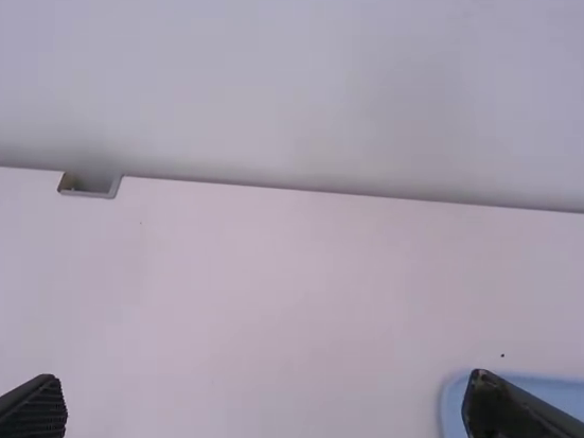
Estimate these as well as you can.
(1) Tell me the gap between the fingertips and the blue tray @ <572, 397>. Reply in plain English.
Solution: Measured at the fingertips, my distance to the blue tray @ <572, 397> is 36.4 cm.
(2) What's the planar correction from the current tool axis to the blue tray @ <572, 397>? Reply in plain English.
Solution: In the gripper's frame, pointing the fingers straight at the blue tray @ <572, 397> calls for a shift of 25.5 cm right and 18.8 cm down.
